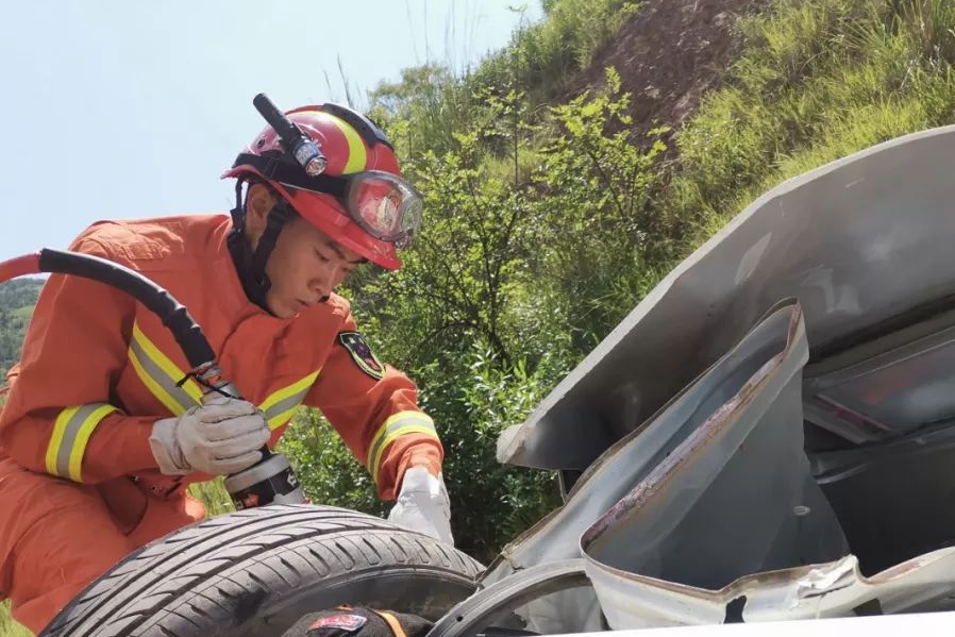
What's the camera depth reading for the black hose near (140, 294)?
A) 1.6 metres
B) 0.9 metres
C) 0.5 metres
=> A
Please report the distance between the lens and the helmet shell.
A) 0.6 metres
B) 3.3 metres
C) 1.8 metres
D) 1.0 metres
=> C
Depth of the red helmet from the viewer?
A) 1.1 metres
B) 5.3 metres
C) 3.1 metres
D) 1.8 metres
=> D
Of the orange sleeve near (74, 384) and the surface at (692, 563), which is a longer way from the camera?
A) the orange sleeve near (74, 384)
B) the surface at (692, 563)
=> A
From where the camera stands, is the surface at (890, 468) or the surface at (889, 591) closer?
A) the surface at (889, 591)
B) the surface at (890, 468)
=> A
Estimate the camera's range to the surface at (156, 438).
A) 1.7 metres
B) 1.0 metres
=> A
